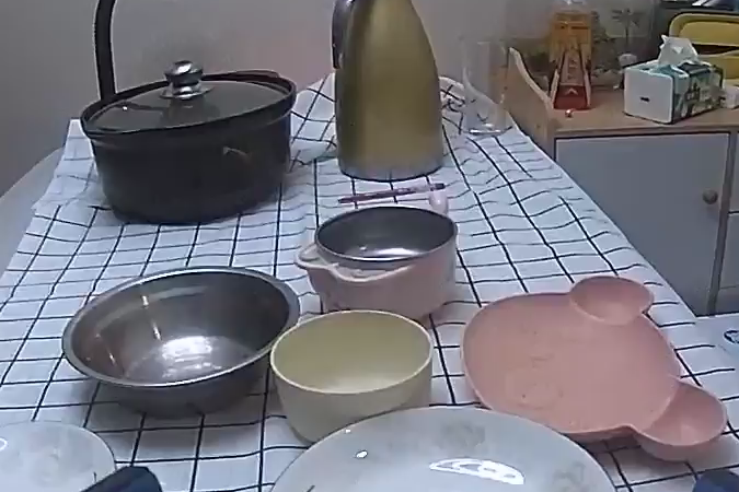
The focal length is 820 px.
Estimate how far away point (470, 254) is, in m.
0.81
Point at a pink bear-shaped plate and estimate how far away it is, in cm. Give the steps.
Pixel: (584, 361)
Endpoints: (465, 331), (679, 376)
Apparent size = √((679 − 465)² + (376 − 331)²) = 219 px
Real size ≈ 16.5 cm
Depth = focal length × real size ÷ apparent size = 820 × 16.5 ÷ 219 = 61.8 cm
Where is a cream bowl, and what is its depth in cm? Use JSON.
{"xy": [351, 366], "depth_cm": 59.0}
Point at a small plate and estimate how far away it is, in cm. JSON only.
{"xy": [18, 469], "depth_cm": 50.7}
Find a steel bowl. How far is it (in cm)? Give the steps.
Pixel: (365, 227)
Endpoints: (315, 237), (454, 237)
Apparent size = 454 − 315 = 139 px
Real size ≈ 12.1 cm
Depth = focal length × real size ÷ apparent size = 820 × 12.1 ÷ 139 = 71.4 cm
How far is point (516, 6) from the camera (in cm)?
126.4
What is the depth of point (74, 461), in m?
0.51
